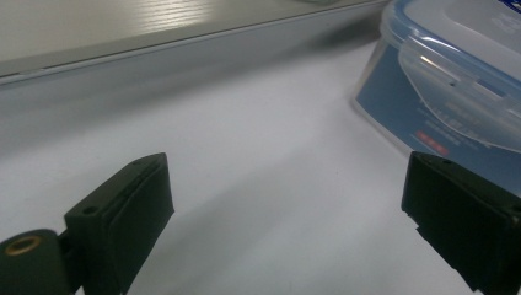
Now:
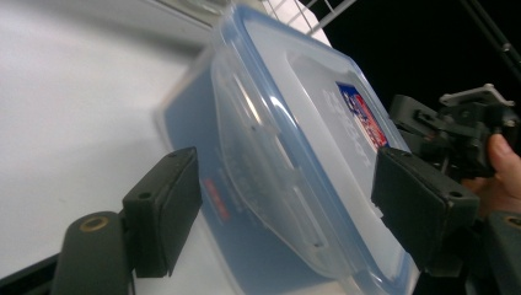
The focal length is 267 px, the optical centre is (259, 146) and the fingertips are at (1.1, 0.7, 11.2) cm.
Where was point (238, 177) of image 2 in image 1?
[448, 120]
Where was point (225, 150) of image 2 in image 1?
[429, 105]
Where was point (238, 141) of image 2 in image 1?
[438, 95]
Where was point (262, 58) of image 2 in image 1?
[435, 33]
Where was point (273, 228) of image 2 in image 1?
[495, 145]
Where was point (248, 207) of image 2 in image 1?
[466, 136]
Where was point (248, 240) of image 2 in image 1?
[472, 161]
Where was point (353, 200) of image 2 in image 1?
out of view
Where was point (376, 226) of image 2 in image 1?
out of view
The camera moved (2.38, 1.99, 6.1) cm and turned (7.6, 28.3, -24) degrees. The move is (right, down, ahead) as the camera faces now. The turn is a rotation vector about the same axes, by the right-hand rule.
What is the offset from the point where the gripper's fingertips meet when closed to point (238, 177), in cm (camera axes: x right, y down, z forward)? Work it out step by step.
In image 1: (448, 120)
Lens distortion: small
Corrected for the turn = (448, 120) rotated by (-7.6, -28.3, 24) degrees = (284, 198)
Parallax in x = 284 - 238 = 46 px
Pixels from centre = 284 - 259 = 25 px
Depth = (focal length × move right - pixels from centre × move ahead) / parallax = (267 × 2.38 - 25 × 6.1) / 46 = (635.46 - 152.5) / 46 = 482.96 / 46 = 10.5 cm
Right of the camera = (x - centre x) × depth / focal length = (238 - 259) × 10.5 / 267 = -0.8 cm
Down from the camera = (y - centre y) × depth / focal length = (177 - 146) × 10.5 / 267 = 1.2 cm
Offset = (right, down, depth) - fingertips = (-0.8, 1.2, 10.5) - (1.1, 0.7, 11.2) = (-1.9, 0.5, -0.7) cm
If I closed now, would that point be between the fingertips? yes
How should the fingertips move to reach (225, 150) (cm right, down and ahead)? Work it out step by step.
In image 1: (429, 105)
Lens distortion: small
Corrected for the turn = (429, 105) rotated by (-7.6, -28.3, 24) degrees = (276, 180)
Parallax in x = 276 - 225 = 51 px
Pixels from centre = 276 - 259 = 17 px
Depth = (focal length × move right - pixels from centre × move ahead) / parallax = (267 × 2.38 - 17 × 6.1) / 51 = (635.46 - 103.7) / 51 = 531.76 / 51 = 10.4 cm
Right of the camera = (x - centre x) × depth / focal length = (225 - 259) × 10.4 / 267 = -1.3 cm
Down from the camera = (y - centre y) × depth / focal length = (150 - 146) × 10.4 / 267 = 0.2 cm
Offset = (right, down, depth) - fingertips = (-1.3, 0.2, 10.4) - (1.1, 0.7, 11.2) = (-2.4, -0.5, -0.8) cm
If I closed now, would that point be between the fingertips? maybe
